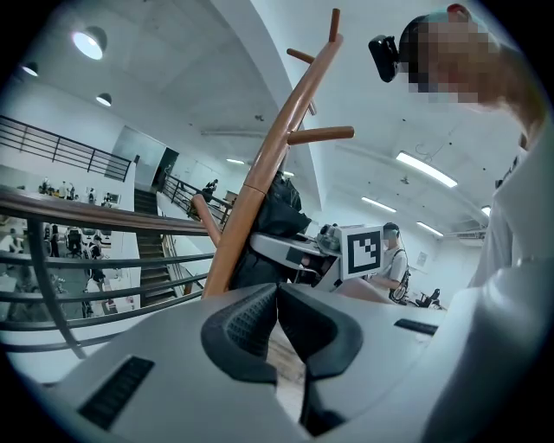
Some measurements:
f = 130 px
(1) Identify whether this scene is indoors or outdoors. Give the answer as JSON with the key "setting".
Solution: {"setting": "indoors"}
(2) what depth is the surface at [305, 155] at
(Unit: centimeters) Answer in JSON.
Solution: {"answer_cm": 200.7}
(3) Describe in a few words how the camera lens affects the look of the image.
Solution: Wide fisheye distortion with dark corners
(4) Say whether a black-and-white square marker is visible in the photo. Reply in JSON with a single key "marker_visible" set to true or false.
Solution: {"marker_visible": true}
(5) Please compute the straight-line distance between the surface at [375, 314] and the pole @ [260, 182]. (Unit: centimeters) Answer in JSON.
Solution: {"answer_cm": 16.4}
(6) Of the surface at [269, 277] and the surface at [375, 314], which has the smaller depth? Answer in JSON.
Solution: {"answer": "surface at [375, 314]"}
